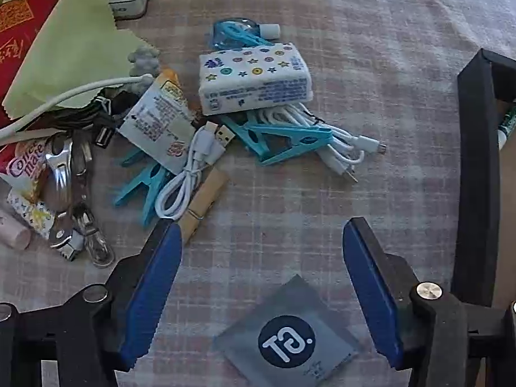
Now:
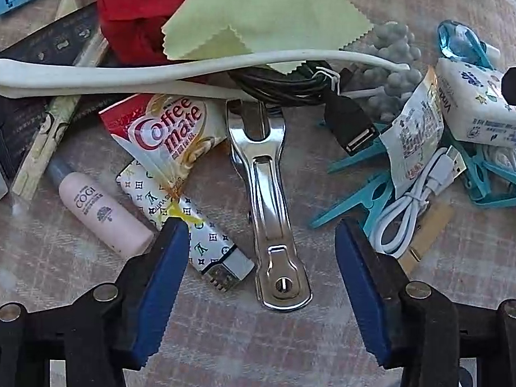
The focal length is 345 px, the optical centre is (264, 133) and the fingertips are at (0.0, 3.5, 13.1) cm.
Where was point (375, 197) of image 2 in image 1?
[151, 176]
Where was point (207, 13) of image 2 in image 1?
[24, 86]
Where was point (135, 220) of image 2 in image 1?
[16, 222]
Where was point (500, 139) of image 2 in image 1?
[251, 102]
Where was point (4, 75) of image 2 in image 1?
out of view
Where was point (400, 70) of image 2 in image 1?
[141, 80]
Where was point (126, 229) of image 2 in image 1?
[11, 229]
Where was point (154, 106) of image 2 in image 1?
[19, 149]
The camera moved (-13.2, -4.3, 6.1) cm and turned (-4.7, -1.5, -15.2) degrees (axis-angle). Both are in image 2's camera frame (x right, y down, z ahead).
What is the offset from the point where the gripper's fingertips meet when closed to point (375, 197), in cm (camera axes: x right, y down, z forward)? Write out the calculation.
Same point in image 1: (151, 176)
Lens distortion: small
With the camera's turn undone = (151, 176) rotated by (4.7, 1.5, 15.2) degrees = (158, 118)
Disparity in x = 158 - 375 = -217 px
Pixels from centre = 158 - 264 = -106 px
Depth = (focal length * move right - pixels from centre * move ahead) / disparity = (345 * (-13.2) - (-106) * 6.1) / (-217) = (-4554 - (-646.6)) / (-217) = -3907.4 / (-217) = 18.0 cm
Right of the camera ≈ 6.1 cm
Down from the camera ≈ 3.5 cm
Offset = (right, down, depth) - fingertips = (6.1, 3.5, 18.0) - (0.0, 3.5, 13.1) = (6.1, 0.0, 4.9) cm
Between the fingers? no
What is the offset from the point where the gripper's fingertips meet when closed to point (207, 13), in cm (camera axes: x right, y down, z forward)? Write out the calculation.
Same point in image 1: (24, 86)
Lens distortion: too large to triangulate
Estimated depth ≈ 15.2 cm
Right of the camera ≈ -2.7 cm
Down from the camera ≈ -5.6 cm
Offset = (right, down, depth) - fingertips = (-2.7, -5.6, 15.2) - (0.0, 3.5, 13.1) = (-2.7, -9.1, 2.1) cm
Between the fingers? no
